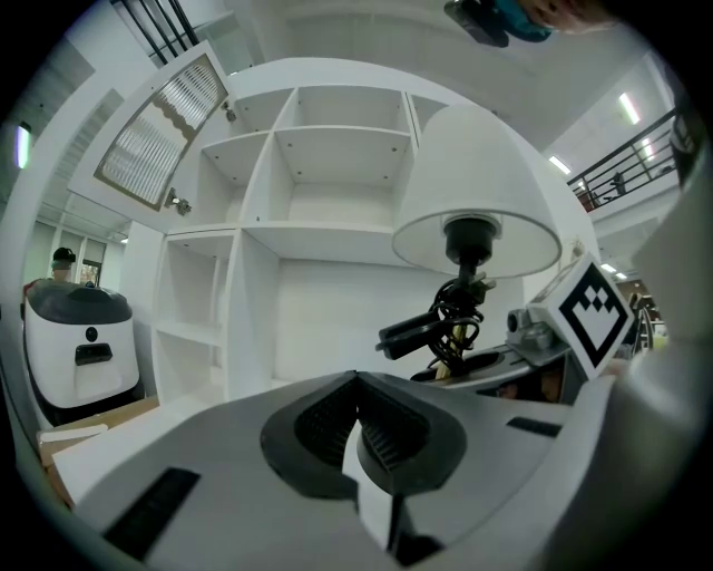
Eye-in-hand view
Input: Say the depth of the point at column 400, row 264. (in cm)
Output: 55
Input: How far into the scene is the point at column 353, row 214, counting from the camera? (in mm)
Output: 578
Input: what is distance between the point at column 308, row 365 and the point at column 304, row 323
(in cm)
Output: 14
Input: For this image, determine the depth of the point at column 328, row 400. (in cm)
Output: 8
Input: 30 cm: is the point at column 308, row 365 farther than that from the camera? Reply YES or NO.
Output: YES
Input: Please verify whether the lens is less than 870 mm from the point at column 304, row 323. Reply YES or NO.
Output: YES
